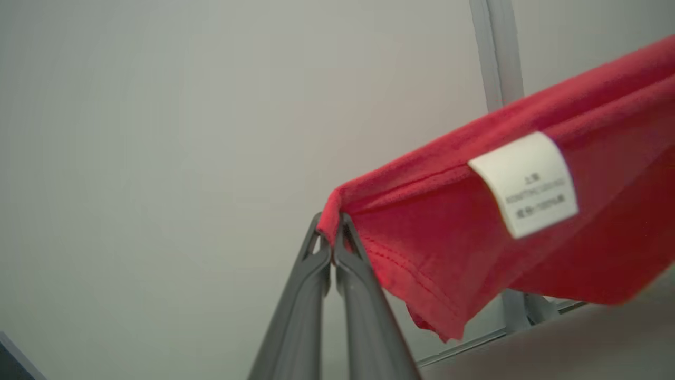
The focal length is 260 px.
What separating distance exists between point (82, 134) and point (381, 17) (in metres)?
0.48

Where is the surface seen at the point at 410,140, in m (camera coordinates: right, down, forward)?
(0.120, -0.068, 0.412)

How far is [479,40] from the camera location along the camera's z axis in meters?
0.39

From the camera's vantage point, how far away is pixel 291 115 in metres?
0.40

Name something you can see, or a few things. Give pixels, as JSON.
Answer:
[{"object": "garment", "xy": [475, 248]}]

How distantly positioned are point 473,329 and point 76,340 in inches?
27.03

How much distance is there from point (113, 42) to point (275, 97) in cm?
24.1

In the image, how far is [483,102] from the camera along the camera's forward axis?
410 millimetres

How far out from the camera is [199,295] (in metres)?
0.41

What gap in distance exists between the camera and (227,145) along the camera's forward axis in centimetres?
39.9

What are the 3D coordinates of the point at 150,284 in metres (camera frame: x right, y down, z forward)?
(-0.291, 0.160, 0.407)

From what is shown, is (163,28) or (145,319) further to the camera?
(145,319)

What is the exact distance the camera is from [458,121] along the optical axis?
1.356 ft

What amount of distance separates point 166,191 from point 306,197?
21.3 cm

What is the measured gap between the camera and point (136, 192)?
39.4 centimetres

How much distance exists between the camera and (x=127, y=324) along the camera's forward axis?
1.363 feet
